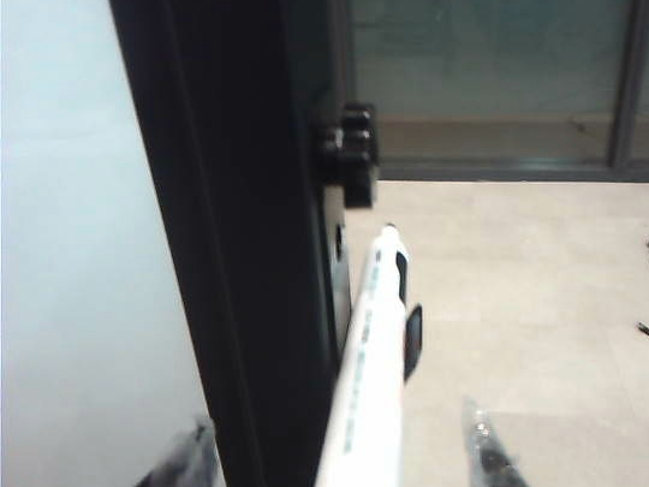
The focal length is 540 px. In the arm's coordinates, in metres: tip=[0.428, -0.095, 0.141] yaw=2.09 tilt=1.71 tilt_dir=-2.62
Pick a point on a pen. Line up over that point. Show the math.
Pen: at (368, 380)
Spot straight below the gripper: (341, 454)
Error right in the image ≈ 0.004 m
Error up in the image ≈ 0.019 m
Image right, in the arm's axes = (cos(yaw), sin(yaw)) = (cos(2.09), sin(2.09)) = (-0.496, 0.868)
Image up, in the arm's axes = (-sin(yaw), cos(yaw)) = (-0.868, -0.496)
Move = error right * image right + error up * image up = 0.004 * (-0.496, 0.868) + 0.019 * (-0.868, -0.496) = (-0.018, -0.006) m
Target = tip + move = (0.428, -0.095) + (-0.018, -0.006) = (0.410, -0.101) m
Length of the move = sqrt((-0.018)^2 + (-0.006)^2) = 0.019 m
Lined up before moving (within 0.02 m)? 0.019 < 0.02, so yes
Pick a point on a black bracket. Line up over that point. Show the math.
Black bracket: at (350, 153)
Spot straight below the gripper: (341, 454)
Error right in the image ≈ 0.002 m
Error up in the image ≈ 0.029 m
Image right, in the arm's axes = (cos(yaw), sin(yaw)) = (cos(2.09), sin(2.09)) = (-0.496, 0.868)
Image up, in the arm's axes = (-sin(yaw), cos(yaw)) = (-0.868, -0.496)
Move = error right * image right + error up * image up = 0.002 * (-0.496, 0.868) + 0.029 * (-0.868, -0.496) = (-0.026, -0.013) m
Target = tip + move = (0.428, -0.095) + (-0.026, -0.013) = (0.402, -0.108) m
Length of the move = sqrt((-0.026)^2 + (-0.013)^2) = 0.029 m
Lined up before moving (within 0.02 m)? 0.029 >= 0.02, so no
